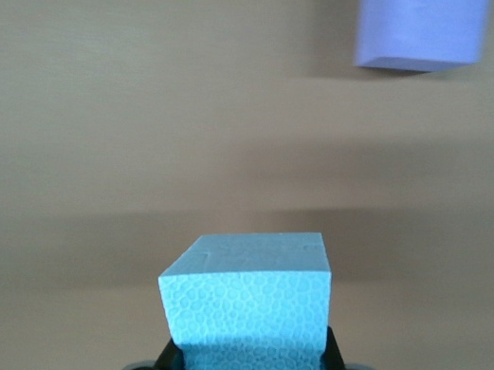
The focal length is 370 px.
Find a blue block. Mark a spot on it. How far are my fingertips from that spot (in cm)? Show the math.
Where the fingertips would meet: pixel (257, 343), depth ≈ 16.4 cm
Blue block: pixel (247, 296), depth ≈ 12.2 cm
Forward = object depth - fingertip depth = 12.2 - 16.4 = -4.2 cm
Right of the fingertips ≈ -0.1 cm
Down from the fingertips ≈ -3.1 cm
Straight-line distance = sqrt(forward^2 + right^2 + down^2) = sqrt((-4.2)^2 + (-0.1)^2 + (-3.1)^2) = 5.2 cm
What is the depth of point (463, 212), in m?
0.311
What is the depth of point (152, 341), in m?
0.331
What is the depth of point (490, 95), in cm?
28.4
